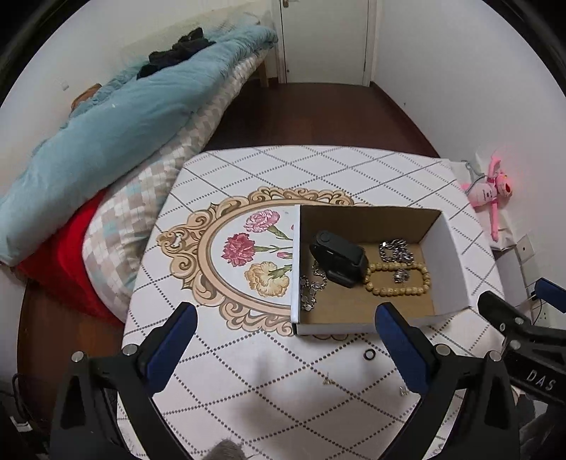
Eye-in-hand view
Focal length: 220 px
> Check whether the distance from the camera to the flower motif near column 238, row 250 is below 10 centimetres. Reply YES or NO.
NO
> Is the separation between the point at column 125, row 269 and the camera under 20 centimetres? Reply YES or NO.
NO
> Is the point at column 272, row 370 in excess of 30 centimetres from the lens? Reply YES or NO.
NO
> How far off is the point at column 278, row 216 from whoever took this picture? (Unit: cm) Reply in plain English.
The camera is separated from the point at column 278, row 216 by 29.8 centimetres.
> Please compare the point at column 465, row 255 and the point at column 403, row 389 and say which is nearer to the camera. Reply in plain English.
In the depth comparison of the point at column 465, row 255 and the point at column 403, row 389, the closer one is the point at column 403, row 389.
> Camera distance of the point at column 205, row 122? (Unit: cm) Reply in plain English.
From the viewpoint of this photo, the point at column 205, row 122 is 51.2 centimetres away.
